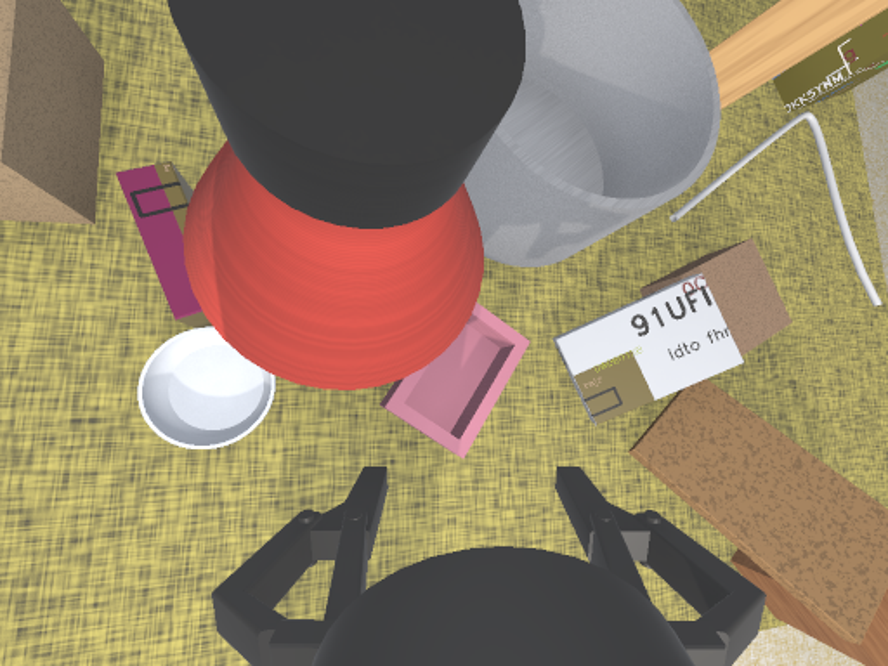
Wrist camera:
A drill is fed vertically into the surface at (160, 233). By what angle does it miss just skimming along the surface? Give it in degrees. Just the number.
90

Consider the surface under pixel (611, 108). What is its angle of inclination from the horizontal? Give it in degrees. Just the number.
90

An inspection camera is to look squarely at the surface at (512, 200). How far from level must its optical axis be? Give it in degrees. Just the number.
0

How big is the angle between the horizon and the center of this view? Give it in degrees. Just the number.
73

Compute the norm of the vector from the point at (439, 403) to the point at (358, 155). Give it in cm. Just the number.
19.4

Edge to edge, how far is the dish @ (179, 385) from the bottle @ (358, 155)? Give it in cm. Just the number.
0.7

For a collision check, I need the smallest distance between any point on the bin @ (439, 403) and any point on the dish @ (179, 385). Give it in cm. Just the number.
5.4

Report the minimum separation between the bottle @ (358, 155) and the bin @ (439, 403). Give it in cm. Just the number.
0.8

